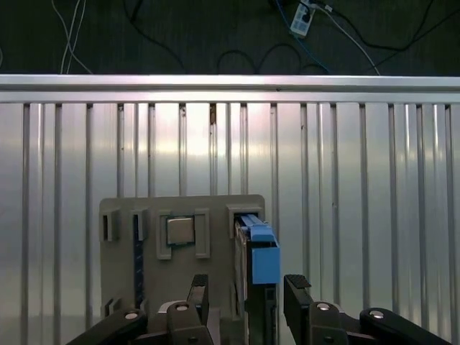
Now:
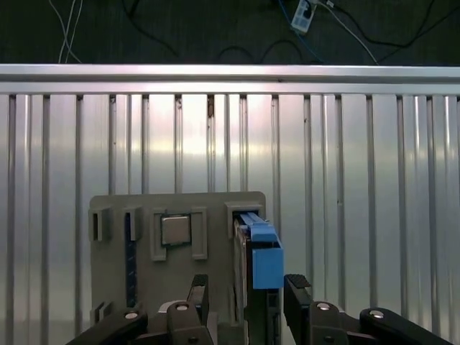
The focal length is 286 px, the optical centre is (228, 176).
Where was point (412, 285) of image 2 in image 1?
[403, 282]
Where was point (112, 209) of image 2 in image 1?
[120, 211]
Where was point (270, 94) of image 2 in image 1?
[269, 102]
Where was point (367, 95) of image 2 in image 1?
[360, 103]
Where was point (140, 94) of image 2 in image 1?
[146, 103]
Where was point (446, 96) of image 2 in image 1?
[435, 104]
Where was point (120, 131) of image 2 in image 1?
[127, 137]
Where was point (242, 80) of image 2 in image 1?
[242, 89]
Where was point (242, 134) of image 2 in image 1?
[243, 140]
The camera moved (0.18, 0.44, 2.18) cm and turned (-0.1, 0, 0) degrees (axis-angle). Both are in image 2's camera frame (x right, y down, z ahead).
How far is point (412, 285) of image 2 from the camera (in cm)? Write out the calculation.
Match in image 1: (403, 282)
Lens distortion: small
With the camera's turn undone = (403, 282) rotated by (0.1, 0, 0) degrees = (403, 281)
Shift in x = 403 - 412 = -9 px, too small to triangulate
Estimated depth ~ 35.0 cm
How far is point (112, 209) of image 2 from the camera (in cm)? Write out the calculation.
Match in image 1: (120, 211)
Lens distortion: small
With the camera's turn undone = (120, 211) rotated by (0.1, 0, 0) degrees = (120, 210)
Shift in x = 120 - 112 = 8 px, too small to triangulate
Estimated depth ~ 33.2 cm
